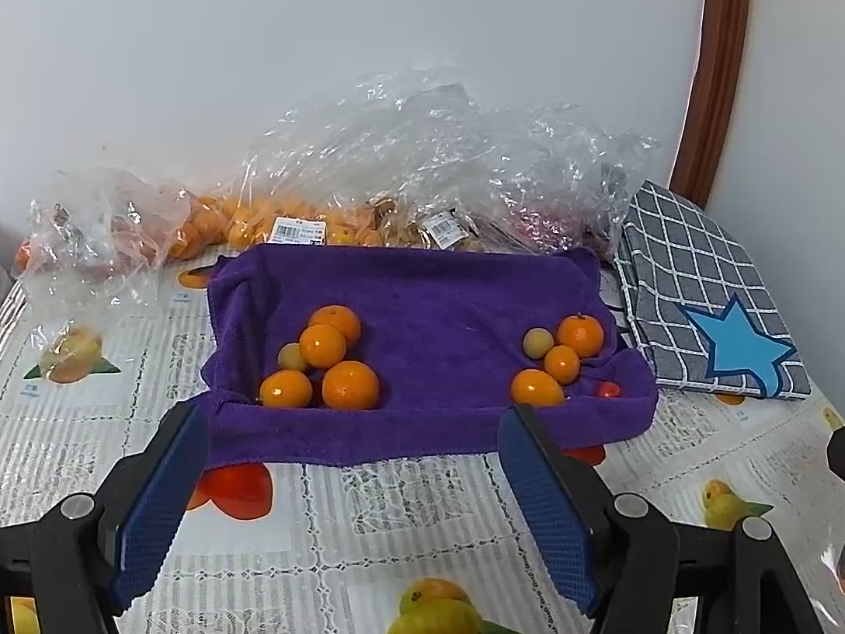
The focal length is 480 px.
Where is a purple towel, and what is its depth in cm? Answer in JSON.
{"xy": [446, 318], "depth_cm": 42.9}
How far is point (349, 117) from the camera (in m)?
0.52
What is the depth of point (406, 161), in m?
0.54
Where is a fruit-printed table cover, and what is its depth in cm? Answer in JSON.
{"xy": [282, 630], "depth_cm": 20.2}
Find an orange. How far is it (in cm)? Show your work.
Position in the image: (351, 384)
Edges: (321, 385), (379, 385)
Span in the image = 379 - 321 = 58 px
Actual span ~ 4.0 cm
Depth = focal length * actual span / span in the image = 480 * 4.0 / 58 = 33.1 cm
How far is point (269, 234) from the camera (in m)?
0.50
